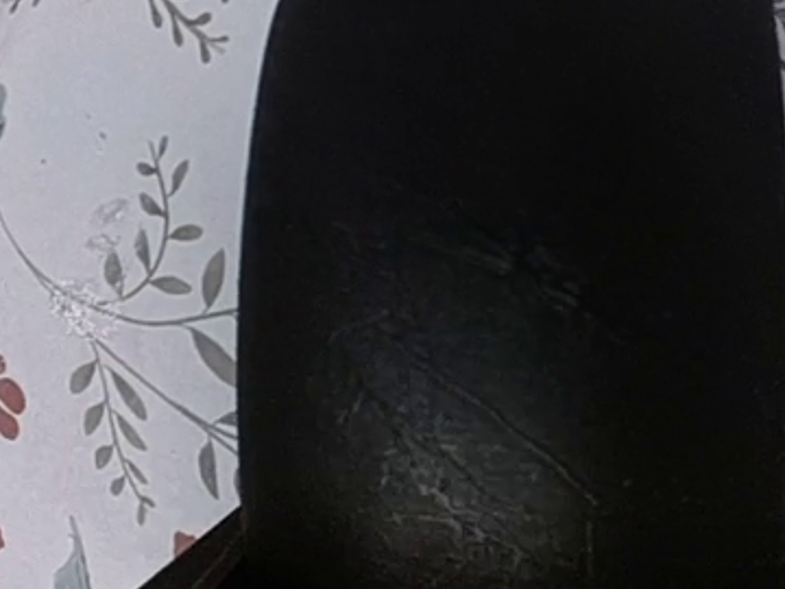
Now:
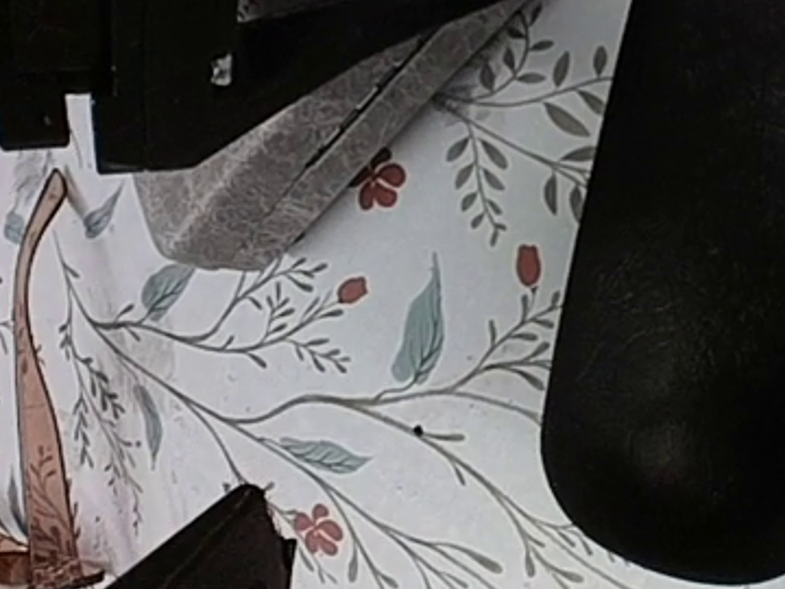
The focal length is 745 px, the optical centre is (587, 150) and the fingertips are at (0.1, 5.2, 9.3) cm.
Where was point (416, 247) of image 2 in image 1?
[50, 503]
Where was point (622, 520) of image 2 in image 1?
out of view
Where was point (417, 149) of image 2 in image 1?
[34, 365]
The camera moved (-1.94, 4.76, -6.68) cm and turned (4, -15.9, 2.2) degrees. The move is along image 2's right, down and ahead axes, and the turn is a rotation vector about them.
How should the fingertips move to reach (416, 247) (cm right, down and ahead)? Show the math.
In image 1: (50, 503)
Lens distortion: too large to triangulate
Depth by eye ≈ 17.9 cm
Right of the camera = (x − centre x) × depth / focal length = (416 − 587) × 17.9 / 745 = -4.1 cm
Down from the camera = (y − centre y) × depth / focal length = (247 − 150) × 17.9 / 745 = 2.3 cm
From the fingertips = (right, down, depth) − fingertips = (-4.1, 2.3, 17.9) − (0.1, 5.2, 9.3) = (-4.2, -2.9, 8.6) cm
Between the fingers? no
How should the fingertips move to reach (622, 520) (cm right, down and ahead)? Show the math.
In image 1: out of view, so can't triangulate
Depth by eye ≈ 12.2 cm
Right of the camera ≈ 0.6 cm
Down from the camera ≈ 6.6 cm
From the fingertips = (right, down, depth) − fingertips = (0.6, 6.6, 12.2) − (0.1, 5.2, 9.3) = (0.5, 1.4, 2.9) cm
Between the fingers? no
